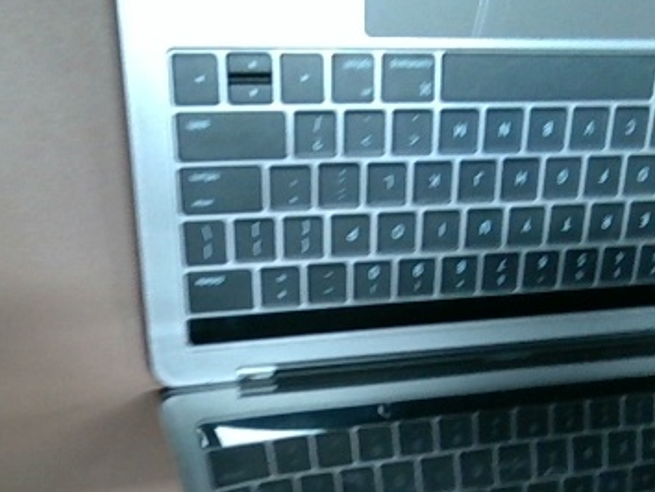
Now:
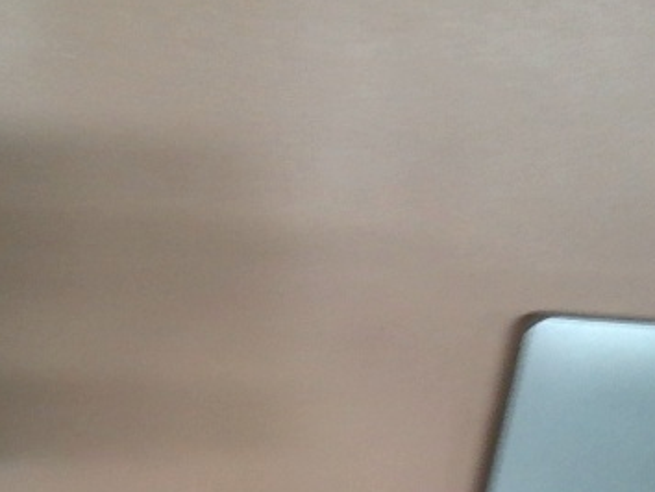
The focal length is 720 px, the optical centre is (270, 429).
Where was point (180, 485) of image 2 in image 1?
out of view
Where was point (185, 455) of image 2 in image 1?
out of view
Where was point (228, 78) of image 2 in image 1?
out of view
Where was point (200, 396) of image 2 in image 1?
out of view
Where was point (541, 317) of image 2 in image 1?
out of view
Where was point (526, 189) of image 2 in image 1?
out of view
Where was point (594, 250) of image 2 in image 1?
out of view
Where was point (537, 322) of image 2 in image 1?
out of view
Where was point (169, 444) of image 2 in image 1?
out of view
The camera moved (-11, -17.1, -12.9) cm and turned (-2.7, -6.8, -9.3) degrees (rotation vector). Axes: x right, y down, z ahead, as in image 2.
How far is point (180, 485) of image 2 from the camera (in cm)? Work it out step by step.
Same point in image 1: out of view, so can't triangulate
Depth ≈ 35.9 cm
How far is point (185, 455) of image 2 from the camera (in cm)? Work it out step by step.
Same point in image 1: out of view, so can't triangulate
Depth ≈ 35.2 cm
